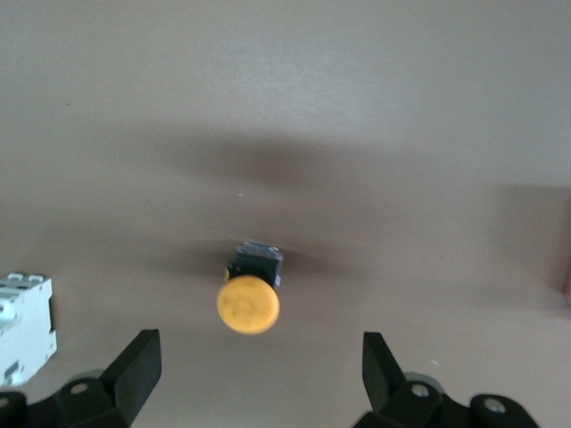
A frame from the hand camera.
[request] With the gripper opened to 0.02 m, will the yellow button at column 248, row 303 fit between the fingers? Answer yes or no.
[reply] no
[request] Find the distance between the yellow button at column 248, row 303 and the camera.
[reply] 0.216 m
